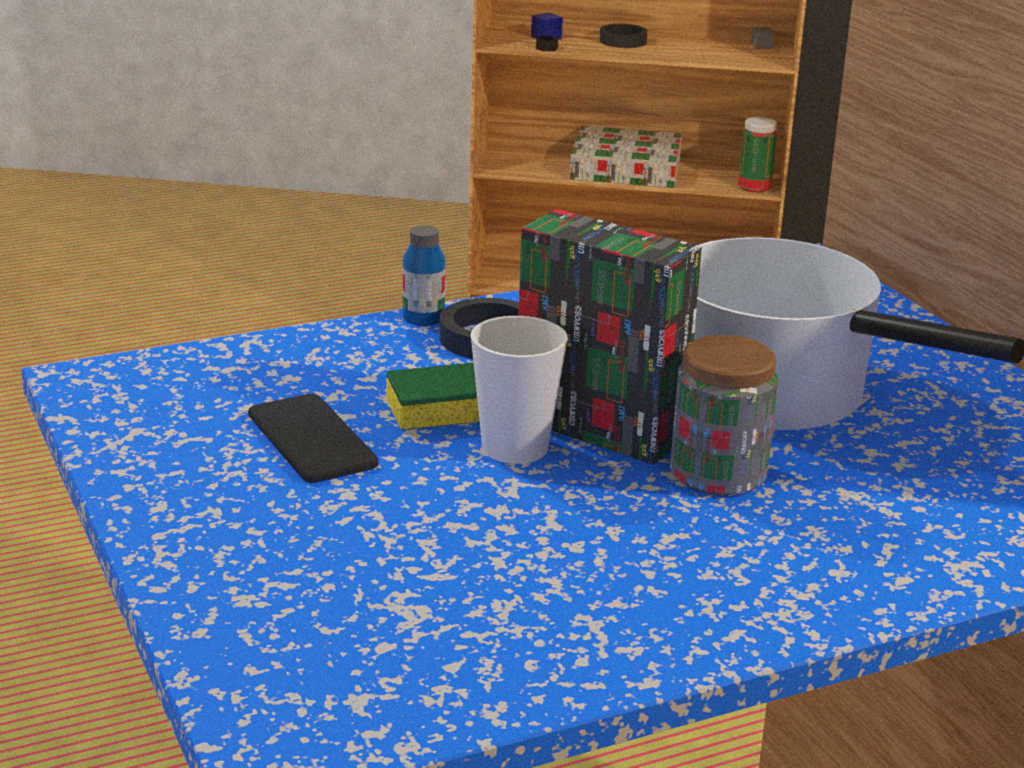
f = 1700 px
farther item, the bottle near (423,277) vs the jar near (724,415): the bottle
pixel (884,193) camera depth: 6 ft
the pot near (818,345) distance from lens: 5 ft
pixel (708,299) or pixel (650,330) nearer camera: pixel (650,330)
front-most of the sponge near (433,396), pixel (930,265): the sponge near (433,396)
